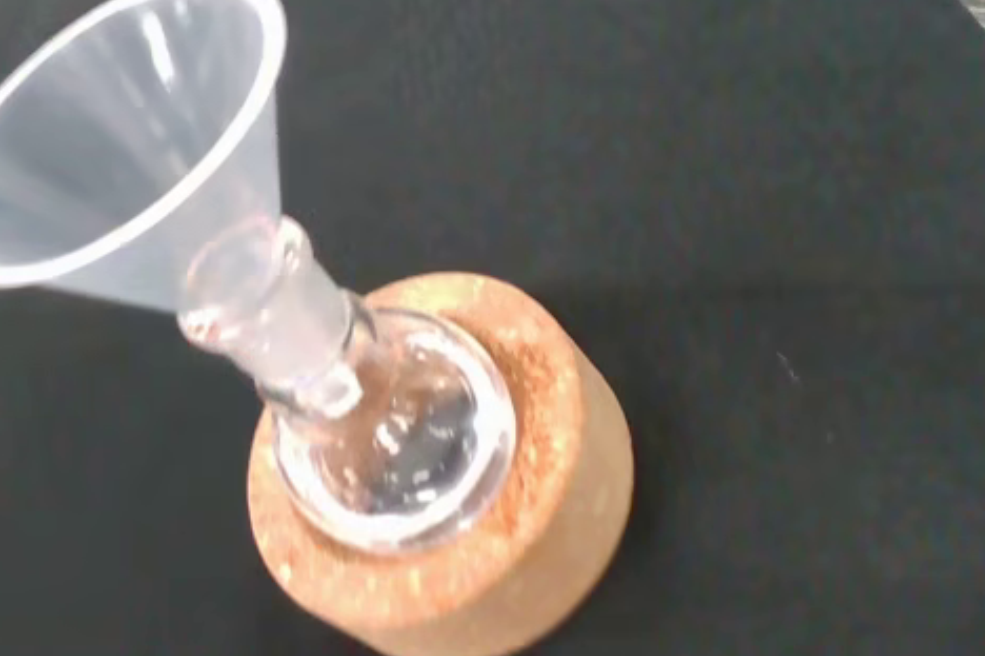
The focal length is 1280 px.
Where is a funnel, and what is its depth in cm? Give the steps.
Position in the image: (110, 175)
Opposite edges: (18, 69), (510, 405)
Apparent span = √((510 − 18)² + (405 − 69)²) = 596 px
Physical span ≈ 11.2 cm
Distance = focal length × physical span / apparent span = 1280 × 11.2 / 596 = 24.1 cm
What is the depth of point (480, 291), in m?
0.276
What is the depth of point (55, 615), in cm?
33.4
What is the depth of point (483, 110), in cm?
34.6
